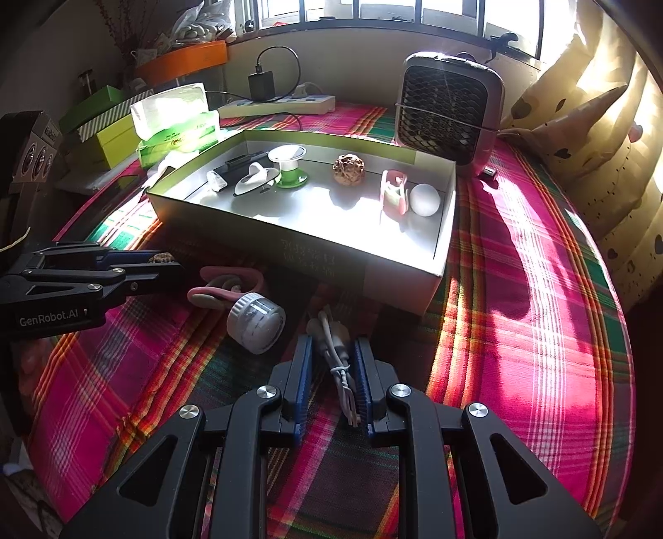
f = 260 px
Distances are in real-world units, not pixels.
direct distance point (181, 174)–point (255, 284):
162 millimeters
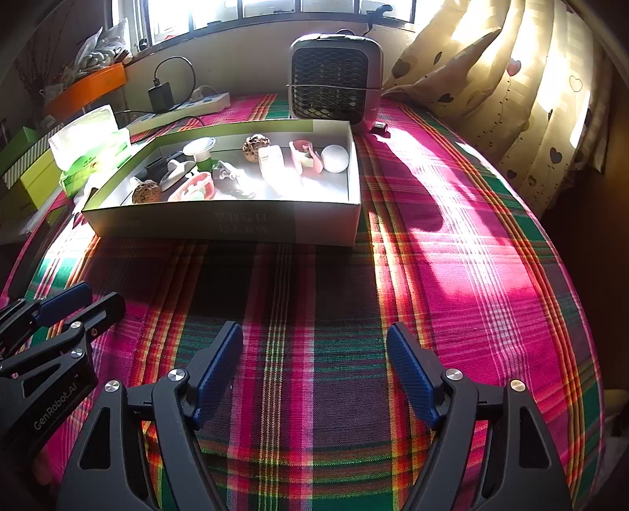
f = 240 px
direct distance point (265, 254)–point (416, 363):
111 millimeters
